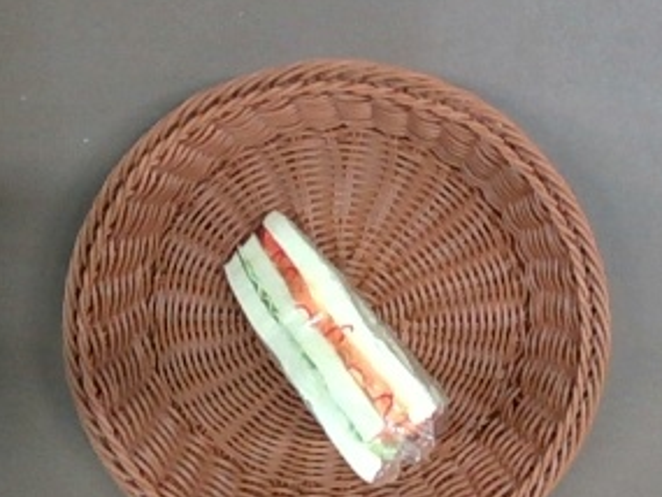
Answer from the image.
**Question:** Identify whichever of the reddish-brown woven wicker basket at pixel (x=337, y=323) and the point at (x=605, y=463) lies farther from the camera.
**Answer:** The point at (x=605, y=463) is the more distant one.

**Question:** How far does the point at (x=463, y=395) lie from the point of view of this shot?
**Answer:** Roughly 21.0 inches from the viewpoint.

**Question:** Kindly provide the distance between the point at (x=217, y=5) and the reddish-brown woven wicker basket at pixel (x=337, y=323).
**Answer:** Roughly 7.8 inches.

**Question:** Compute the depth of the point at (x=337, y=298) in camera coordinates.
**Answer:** About 18.0 inches.

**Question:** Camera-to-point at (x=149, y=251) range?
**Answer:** 20.4 inches or so.

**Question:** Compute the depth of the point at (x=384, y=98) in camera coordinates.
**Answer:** 18.2 inches from the camera.

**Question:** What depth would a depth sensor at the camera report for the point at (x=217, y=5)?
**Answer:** Approximately 20.1 inches.

